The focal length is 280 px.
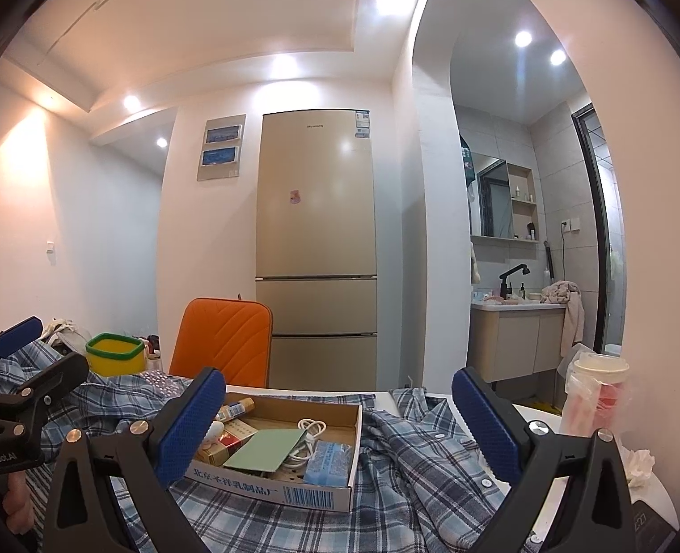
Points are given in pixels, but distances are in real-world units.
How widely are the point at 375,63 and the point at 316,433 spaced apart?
2.11m

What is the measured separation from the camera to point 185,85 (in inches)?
60.08

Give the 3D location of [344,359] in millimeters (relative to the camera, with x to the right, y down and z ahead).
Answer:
(20, 360, 1153)

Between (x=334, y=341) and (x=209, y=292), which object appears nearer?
(x=334, y=341)

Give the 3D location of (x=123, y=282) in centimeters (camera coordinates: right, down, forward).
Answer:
(-254.7, 3.2, 248.9)

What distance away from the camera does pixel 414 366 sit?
139.3 cm

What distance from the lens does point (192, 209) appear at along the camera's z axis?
1649mm

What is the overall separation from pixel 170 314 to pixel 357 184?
1.50m

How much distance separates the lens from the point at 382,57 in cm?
142.9

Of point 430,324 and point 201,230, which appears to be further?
point 201,230

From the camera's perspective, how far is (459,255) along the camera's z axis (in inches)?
49.11

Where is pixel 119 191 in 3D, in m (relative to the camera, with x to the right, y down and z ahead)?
(-2.580, -1.037, 2.330)

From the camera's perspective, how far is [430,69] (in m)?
1.20

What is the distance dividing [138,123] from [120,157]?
32.84 inches

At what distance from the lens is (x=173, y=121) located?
1.88m

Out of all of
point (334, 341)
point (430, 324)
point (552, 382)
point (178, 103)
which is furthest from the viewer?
point (178, 103)

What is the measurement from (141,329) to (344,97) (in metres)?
3.32

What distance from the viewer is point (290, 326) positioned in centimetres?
115.2

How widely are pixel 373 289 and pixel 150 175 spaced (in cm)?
340.8

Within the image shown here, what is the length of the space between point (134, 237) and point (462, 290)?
11.333 feet

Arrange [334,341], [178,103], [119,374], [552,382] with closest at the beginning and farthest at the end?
[119,374] < [334,341] < [552,382] < [178,103]

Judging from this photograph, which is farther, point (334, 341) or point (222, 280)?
point (222, 280)

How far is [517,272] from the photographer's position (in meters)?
1.64
